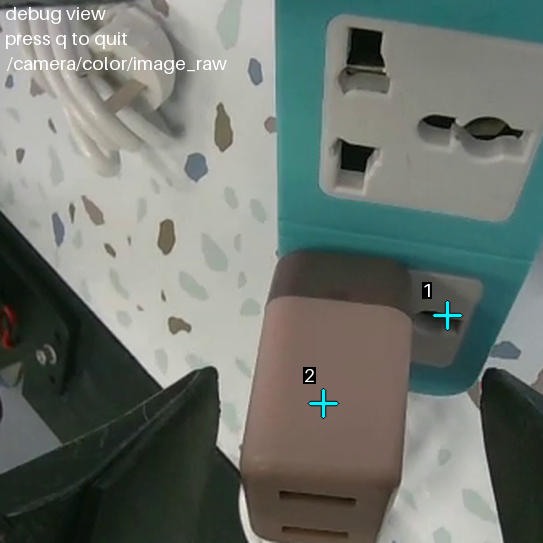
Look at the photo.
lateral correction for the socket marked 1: right
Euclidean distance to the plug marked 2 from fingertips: 0.052 meters
